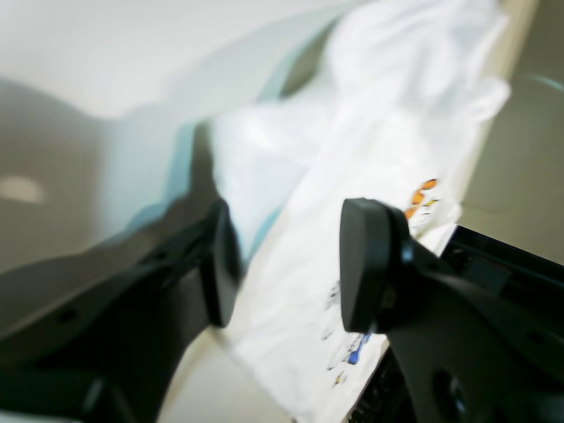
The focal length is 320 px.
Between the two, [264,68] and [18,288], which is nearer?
[18,288]

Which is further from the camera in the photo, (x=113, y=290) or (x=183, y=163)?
(x=183, y=163)

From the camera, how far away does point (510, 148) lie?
64.9 centimetres

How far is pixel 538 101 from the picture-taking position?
57.5 cm

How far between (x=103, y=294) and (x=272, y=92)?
9.3 centimetres

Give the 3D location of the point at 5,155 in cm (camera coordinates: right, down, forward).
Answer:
(-6.3, -1.3, 7.5)

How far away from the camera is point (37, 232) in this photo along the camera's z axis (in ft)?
0.289

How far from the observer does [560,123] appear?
1.863ft

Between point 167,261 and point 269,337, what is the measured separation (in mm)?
152

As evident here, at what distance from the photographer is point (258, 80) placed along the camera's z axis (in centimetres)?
12.0

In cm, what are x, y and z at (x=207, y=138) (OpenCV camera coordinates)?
(-2.6, -2.5, 11.3)

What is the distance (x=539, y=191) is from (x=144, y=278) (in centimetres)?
82.4

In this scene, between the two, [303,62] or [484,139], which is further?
[484,139]

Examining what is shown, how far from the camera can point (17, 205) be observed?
8.2 centimetres

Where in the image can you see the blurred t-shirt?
(386,118)

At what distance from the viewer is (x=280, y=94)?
126 mm

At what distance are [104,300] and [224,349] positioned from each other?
0.422 ft

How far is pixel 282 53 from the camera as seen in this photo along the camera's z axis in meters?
0.123
